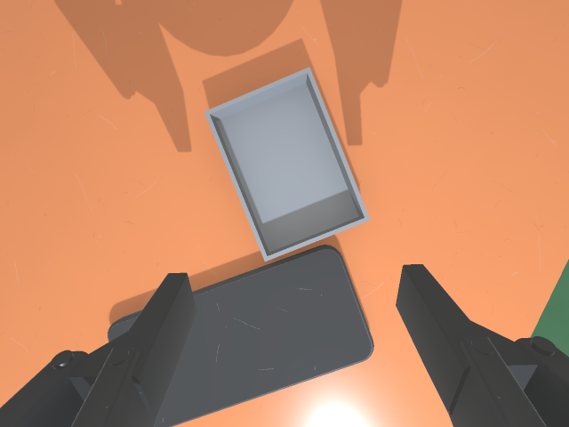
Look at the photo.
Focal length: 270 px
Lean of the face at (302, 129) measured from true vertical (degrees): 90°
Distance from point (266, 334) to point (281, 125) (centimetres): 12.2 cm
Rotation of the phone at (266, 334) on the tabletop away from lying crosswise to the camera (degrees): 20°
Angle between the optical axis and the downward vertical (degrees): 3°
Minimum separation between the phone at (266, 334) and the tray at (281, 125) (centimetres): 0.4 cm
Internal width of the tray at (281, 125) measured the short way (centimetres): 5.7 cm
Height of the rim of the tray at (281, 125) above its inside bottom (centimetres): 1.3 cm
